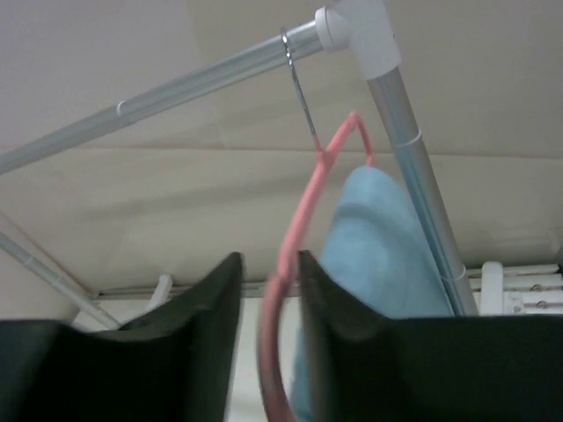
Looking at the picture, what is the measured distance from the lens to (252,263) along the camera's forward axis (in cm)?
75.8

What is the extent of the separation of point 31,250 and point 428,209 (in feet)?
3.413

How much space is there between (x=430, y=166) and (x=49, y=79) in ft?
1.874

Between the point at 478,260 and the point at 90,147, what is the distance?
72.4 cm

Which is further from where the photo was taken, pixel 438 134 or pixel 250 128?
pixel 250 128

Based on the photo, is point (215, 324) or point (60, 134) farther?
point (60, 134)

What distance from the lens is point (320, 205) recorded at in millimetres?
599

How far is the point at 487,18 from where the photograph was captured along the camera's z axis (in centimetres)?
36.5

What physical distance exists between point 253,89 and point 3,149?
52.1 centimetres

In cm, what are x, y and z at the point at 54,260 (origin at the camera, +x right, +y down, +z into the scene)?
(-65.2, 13.5, 98.3)

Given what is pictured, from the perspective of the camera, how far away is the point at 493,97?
41.4cm

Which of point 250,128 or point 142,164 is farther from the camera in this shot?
point 142,164

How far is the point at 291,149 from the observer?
1.768 feet

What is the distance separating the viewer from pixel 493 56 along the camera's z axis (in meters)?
0.387

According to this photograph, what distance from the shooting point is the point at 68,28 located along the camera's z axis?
0.467m

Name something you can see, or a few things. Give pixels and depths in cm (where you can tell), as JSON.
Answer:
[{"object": "trousers", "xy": [378, 246]}, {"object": "rail", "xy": [176, 88], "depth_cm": 26.7}, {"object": "pink rod", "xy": [299, 229]}]

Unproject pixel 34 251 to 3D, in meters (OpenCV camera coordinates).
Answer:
(-0.680, 0.105, 0.940)

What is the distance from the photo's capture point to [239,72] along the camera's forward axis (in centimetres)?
24.3
